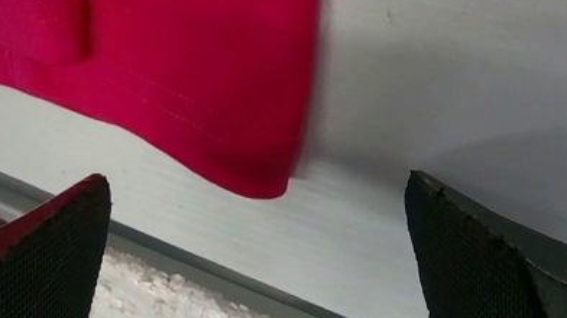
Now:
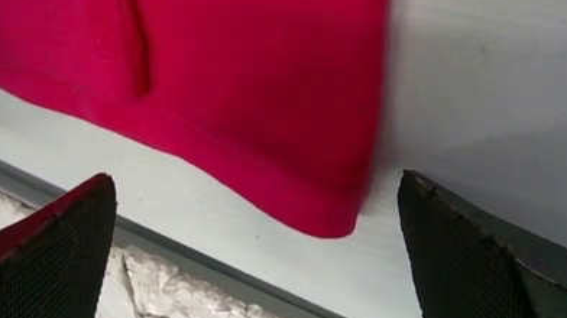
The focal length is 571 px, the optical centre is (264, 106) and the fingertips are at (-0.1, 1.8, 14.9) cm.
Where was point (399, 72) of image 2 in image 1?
[329, 51]
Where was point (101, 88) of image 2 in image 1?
[40, 51]
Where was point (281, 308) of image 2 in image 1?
[201, 277]
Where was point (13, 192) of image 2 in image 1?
out of view
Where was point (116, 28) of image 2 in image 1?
out of view
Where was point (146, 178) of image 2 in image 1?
[72, 150]
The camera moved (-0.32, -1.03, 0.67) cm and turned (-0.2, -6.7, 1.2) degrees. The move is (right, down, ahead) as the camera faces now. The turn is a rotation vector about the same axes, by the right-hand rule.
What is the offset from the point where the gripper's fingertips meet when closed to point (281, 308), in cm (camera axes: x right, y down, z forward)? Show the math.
In image 1: (201, 277)
Lens distortion: small
Corrected for the turn = (201, 277) rotated by (0.2, 6.7, -1.2) degrees = (272, 274)
Disparity in y = 274 - 308 = -34 px
Pixels from centre = 274 - 106 = 168 px
Depth = (focal length × move down - pixels from centre × move ahead) / disparity = (571 × (-1.03) - 168 × 0.67) / (-34) = (-588.13 - 112.56) / (-34) = -700.69 / (-34) = 20.6 cm
Right of the camera = (x - centre x) × depth / focal length = (281 - 264) × 20.6 / 571 = 0.6 cm
Down from the camera = (y - centre y) × depth / focal length = (308 - 106) × 20.6 / 571 = 7.3 cm
Offset = (right, down, depth) - fingertips = (0.6, 7.3, 20.6) - (-0.1, 1.8, 14.9) = (0.7, 5.5, 5.7) cm
Between the fingers? no
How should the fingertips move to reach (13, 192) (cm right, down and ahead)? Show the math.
In image 1: out of view, so can't triangulate
Depth by eye ≈ 29.0 cm
Right of the camera ≈ -12.9 cm
Down from the camera ≈ 4.5 cm
Offset = (right, down, depth) - fingertips = (-12.9, 4.5, 29.0) - (-0.1, 1.8, 14.9) = (-12.8, 2.7, 14.1) cm
Between the fingers? no
